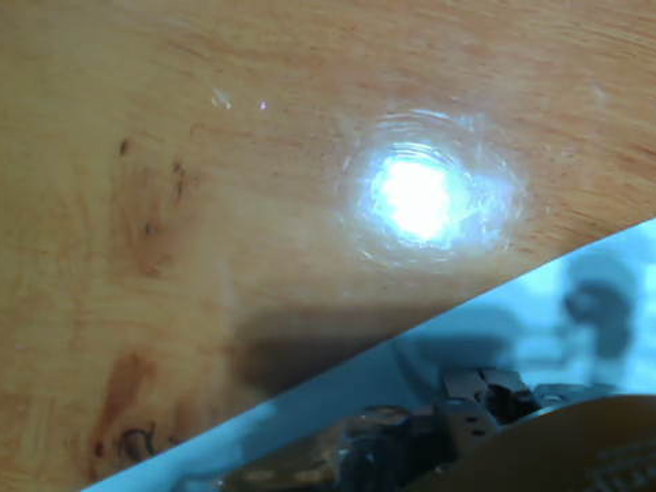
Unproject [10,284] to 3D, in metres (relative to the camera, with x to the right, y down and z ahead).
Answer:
(-0.107, 0.013, 0.219)

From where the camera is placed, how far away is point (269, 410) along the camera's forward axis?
21.1cm

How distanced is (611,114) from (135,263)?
17.1 centimetres

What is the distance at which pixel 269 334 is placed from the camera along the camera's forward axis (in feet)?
0.699

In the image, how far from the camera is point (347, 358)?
21.1 centimetres

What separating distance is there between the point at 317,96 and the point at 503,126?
0.213ft

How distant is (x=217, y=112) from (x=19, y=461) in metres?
0.135

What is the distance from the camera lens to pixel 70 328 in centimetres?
21.7

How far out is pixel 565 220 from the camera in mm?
208

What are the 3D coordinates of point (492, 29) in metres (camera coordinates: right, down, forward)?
(0.057, -0.075, 0.211)

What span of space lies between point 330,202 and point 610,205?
97 mm

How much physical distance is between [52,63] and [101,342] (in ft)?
0.316

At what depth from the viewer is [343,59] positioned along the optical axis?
0.214 metres

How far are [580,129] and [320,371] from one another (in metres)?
0.122

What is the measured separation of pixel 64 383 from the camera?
0.217 m

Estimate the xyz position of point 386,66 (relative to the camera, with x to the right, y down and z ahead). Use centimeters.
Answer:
(2.0, -6.2, 21.3)

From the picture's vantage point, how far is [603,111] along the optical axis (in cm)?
20.8

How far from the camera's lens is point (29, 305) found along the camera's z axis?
0.218m
